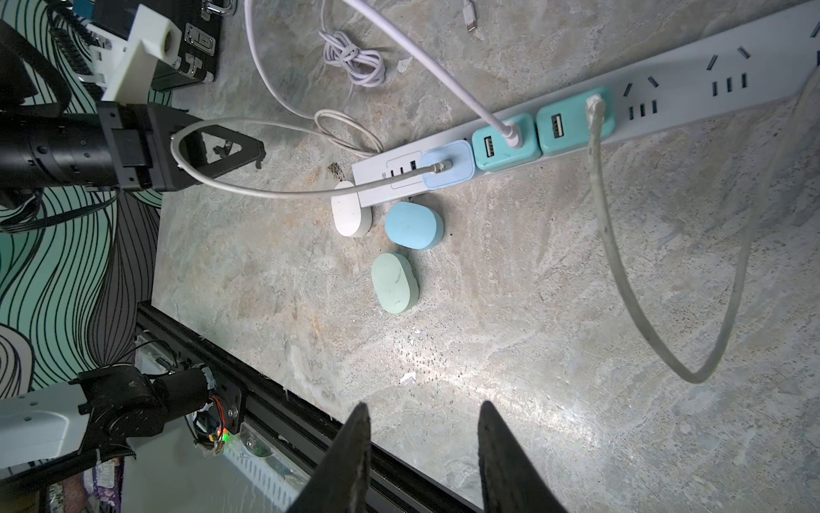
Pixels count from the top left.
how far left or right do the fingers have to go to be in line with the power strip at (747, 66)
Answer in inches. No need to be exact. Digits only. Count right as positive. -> 8
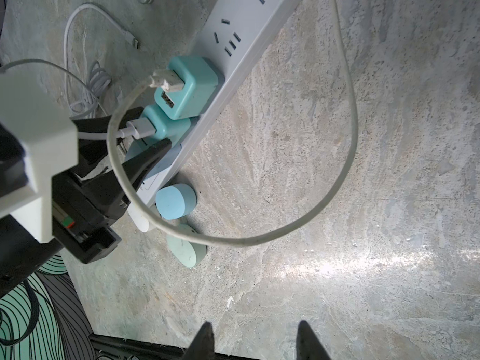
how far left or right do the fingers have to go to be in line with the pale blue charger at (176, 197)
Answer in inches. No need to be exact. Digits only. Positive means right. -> -4
